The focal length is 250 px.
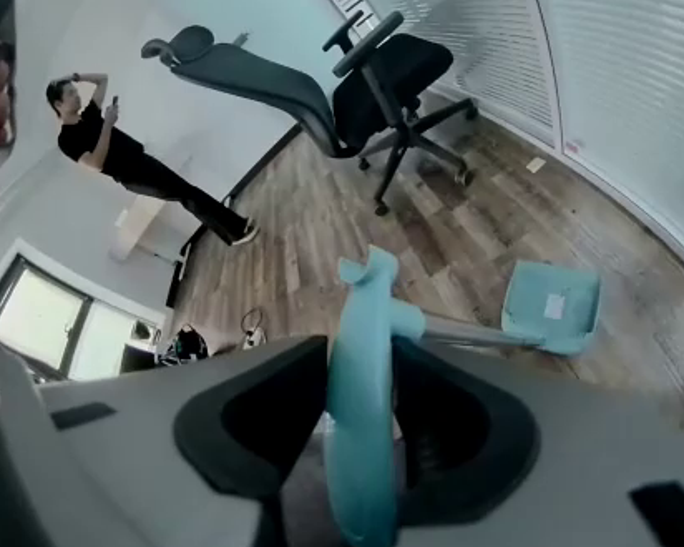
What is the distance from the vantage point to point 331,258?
4.039 feet

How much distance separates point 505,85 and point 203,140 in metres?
2.646

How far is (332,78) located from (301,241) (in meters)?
1.673

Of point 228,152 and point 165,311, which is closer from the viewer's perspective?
point 228,152

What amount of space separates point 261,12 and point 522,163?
90.65 inches

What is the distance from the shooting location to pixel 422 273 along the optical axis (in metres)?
0.868

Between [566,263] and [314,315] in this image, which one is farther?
[314,315]

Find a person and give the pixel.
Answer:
(112, 142)

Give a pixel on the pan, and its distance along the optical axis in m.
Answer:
[550,306], 0.544 m

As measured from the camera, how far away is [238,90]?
1.933ft

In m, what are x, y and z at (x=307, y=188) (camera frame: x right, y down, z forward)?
(-0.250, -0.593, 1.699)

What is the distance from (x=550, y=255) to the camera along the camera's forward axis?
0.586m

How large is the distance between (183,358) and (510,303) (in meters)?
1.688

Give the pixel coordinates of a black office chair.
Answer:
(367, 83)

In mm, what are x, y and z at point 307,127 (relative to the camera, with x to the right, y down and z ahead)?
(-127, -494, 760)

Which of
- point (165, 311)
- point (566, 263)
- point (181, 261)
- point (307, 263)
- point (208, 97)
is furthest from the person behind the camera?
point (181, 261)

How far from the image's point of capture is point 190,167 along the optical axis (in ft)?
7.688

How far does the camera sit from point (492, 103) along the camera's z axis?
780mm

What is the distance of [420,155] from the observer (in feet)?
3.536

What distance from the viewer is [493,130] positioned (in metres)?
0.836
